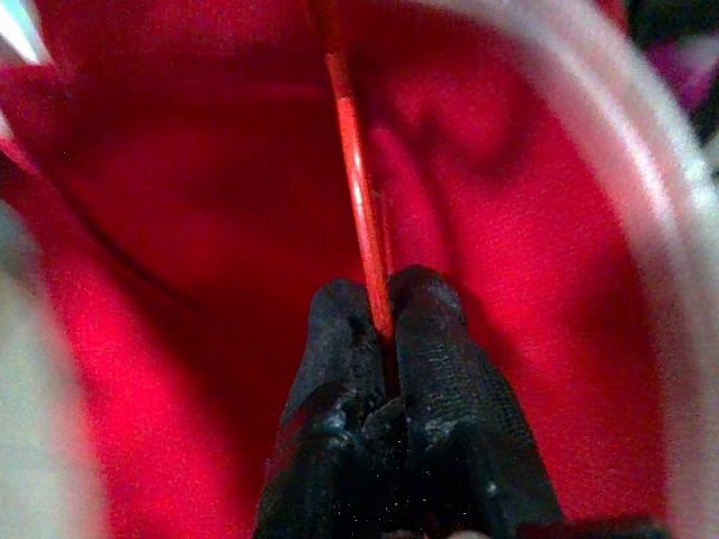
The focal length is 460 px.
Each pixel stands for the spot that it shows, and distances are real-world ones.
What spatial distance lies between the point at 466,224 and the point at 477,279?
18 mm

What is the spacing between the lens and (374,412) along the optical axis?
0.207ft

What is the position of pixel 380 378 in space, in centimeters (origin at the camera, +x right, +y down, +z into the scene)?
(0.3, 1.6, 6.9)

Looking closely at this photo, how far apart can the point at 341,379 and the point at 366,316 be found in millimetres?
14

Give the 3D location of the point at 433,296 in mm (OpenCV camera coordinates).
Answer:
(11, 4, 70)

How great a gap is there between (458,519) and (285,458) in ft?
0.07

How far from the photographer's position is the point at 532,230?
5.41 inches

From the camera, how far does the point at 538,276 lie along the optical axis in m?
0.14

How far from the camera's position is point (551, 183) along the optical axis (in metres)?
0.14

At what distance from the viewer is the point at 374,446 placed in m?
0.06

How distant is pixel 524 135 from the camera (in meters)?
0.14

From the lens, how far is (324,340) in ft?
0.22

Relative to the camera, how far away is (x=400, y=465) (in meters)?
0.06

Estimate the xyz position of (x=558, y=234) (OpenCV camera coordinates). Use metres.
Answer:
(0.059, -0.010, 0.135)

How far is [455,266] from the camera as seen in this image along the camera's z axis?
0.475 ft

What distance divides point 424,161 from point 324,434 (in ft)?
0.35
